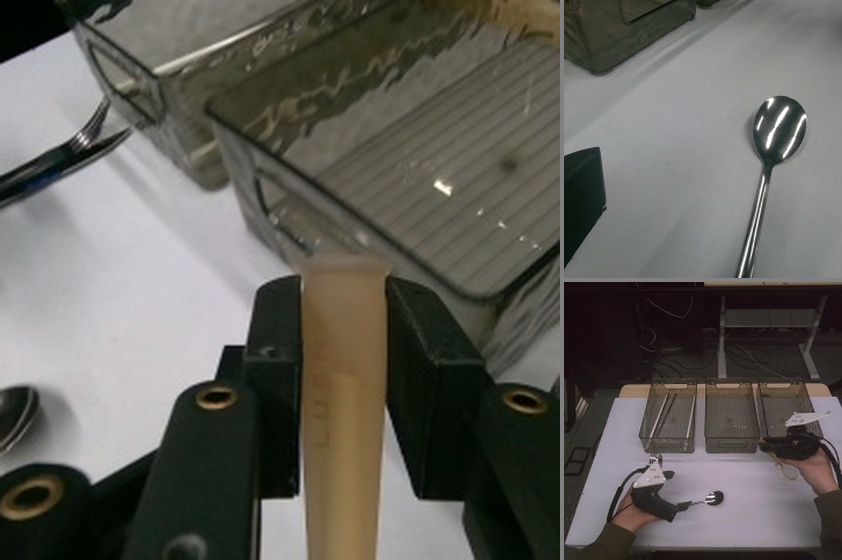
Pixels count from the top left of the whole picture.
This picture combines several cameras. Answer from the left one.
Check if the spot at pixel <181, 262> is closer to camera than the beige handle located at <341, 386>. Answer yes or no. No
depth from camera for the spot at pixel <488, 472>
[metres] About 0.064 metres
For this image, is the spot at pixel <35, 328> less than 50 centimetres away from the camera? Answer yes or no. Yes
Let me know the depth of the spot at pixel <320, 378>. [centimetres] About 8.3 centimetres
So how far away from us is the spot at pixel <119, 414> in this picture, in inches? About 8.9 inches
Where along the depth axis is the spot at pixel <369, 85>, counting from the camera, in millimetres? About 280 millimetres
